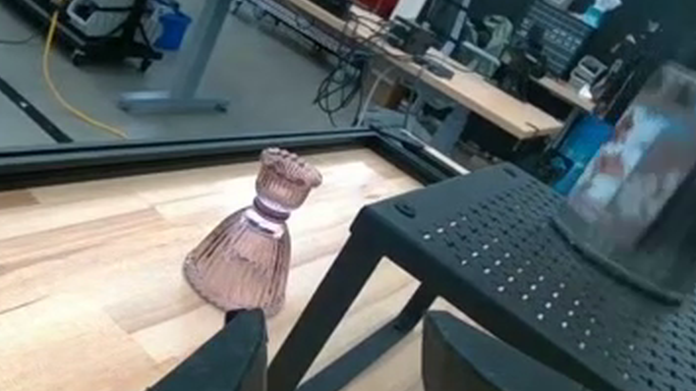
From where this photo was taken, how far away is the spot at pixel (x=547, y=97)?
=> ~3511 millimetres
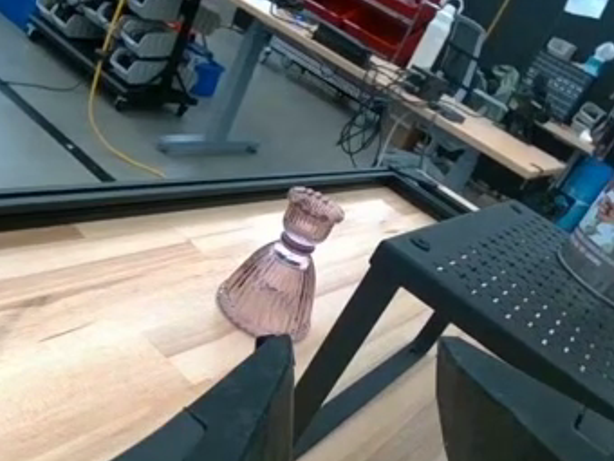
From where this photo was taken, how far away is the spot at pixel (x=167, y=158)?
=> ~2867 millimetres
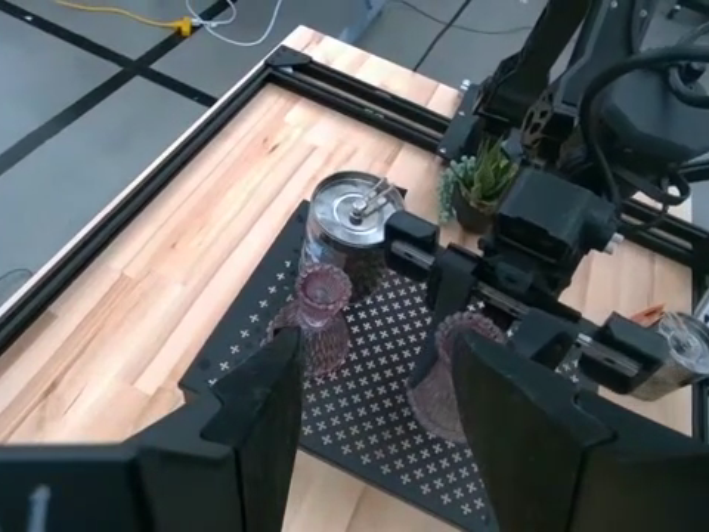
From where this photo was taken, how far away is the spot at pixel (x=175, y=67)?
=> ~2115 millimetres
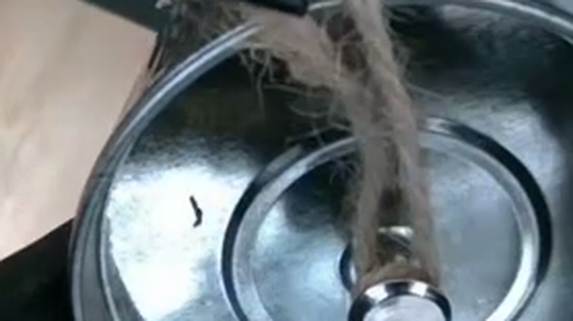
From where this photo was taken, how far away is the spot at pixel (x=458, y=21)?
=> ~77 millimetres
